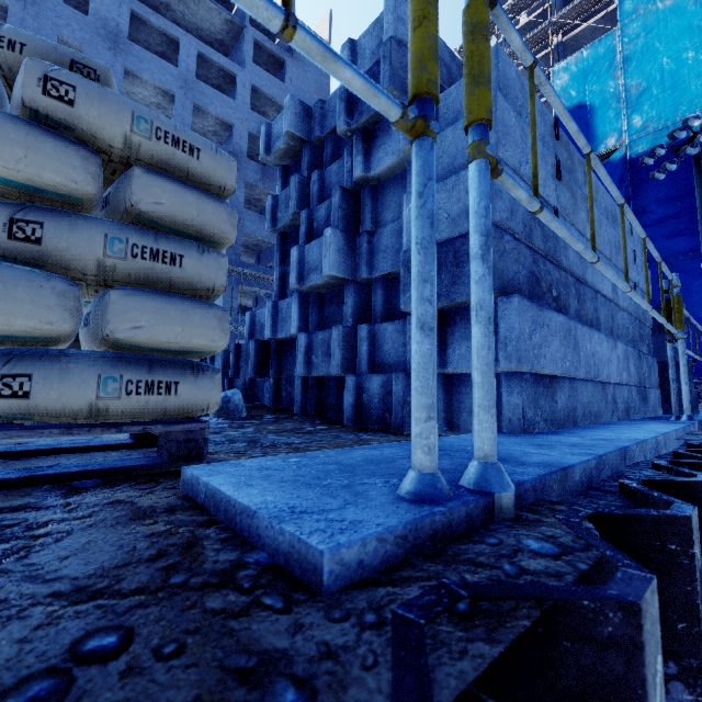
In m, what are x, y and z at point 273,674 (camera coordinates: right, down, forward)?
(-0.07, 0.29, 0.31)

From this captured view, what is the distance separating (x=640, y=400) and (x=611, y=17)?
120ft

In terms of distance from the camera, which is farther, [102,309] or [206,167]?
[206,167]

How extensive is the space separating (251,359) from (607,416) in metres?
3.18

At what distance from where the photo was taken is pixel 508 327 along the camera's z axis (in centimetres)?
177

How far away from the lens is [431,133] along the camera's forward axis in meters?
0.76

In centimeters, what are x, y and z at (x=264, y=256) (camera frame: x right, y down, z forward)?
(-737, -812, 3005)

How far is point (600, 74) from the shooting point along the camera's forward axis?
2319cm

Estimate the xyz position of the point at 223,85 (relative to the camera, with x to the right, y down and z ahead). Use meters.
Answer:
(-10.17, -21.16, 27.92)

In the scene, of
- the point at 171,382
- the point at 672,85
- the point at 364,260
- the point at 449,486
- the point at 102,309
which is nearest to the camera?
the point at 449,486

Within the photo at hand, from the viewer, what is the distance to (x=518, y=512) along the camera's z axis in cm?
76

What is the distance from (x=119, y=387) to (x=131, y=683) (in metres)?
0.86

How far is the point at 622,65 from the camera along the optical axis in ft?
73.1

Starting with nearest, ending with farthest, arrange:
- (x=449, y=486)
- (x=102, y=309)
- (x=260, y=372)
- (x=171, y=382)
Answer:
(x=449, y=486) < (x=102, y=309) < (x=171, y=382) < (x=260, y=372)

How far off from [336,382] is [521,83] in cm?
239

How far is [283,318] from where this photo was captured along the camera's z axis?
11.2 ft

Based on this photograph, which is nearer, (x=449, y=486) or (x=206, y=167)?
(x=449, y=486)

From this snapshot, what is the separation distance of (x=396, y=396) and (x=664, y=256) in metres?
25.4

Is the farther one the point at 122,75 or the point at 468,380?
the point at 122,75

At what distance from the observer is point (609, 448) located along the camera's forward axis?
4.54 ft

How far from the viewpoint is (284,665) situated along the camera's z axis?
32 centimetres

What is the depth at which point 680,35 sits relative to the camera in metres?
20.2

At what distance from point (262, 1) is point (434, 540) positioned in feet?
2.88
